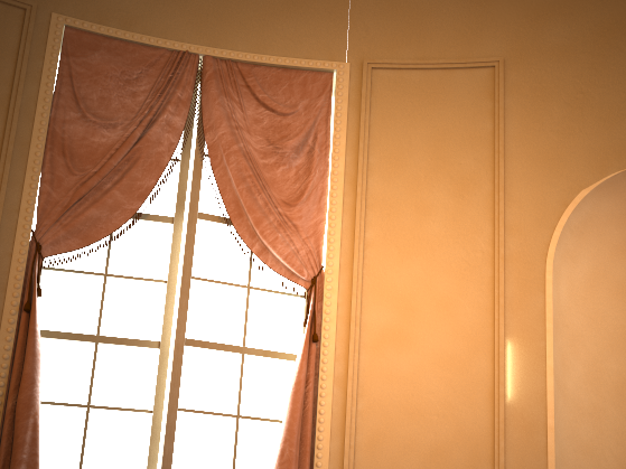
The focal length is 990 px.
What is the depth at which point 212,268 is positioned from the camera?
471 centimetres

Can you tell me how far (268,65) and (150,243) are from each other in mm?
1063

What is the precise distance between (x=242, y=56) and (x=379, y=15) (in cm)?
73

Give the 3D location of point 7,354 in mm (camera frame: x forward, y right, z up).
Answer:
(4219, -1270, -502)

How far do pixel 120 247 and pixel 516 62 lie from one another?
212 cm

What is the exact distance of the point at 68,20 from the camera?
482 centimetres

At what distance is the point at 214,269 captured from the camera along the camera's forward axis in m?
4.71

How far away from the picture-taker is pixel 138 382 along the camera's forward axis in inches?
179

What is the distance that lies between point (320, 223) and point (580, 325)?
1.31 meters

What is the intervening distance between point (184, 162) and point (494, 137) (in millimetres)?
1515

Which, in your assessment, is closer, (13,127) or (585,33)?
(13,127)

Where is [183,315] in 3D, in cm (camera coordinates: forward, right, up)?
(456, -59, -37)

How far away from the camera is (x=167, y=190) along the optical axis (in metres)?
4.90

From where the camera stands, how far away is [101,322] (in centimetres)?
461

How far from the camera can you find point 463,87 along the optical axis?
16.1 ft

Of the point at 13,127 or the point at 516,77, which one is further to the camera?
the point at 516,77

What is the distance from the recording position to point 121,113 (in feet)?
15.6

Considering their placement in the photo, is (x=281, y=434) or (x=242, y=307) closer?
(x=281, y=434)

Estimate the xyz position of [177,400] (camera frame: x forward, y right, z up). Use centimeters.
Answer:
(442, -60, -74)

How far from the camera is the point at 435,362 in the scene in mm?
4409

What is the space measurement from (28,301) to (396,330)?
1.60m
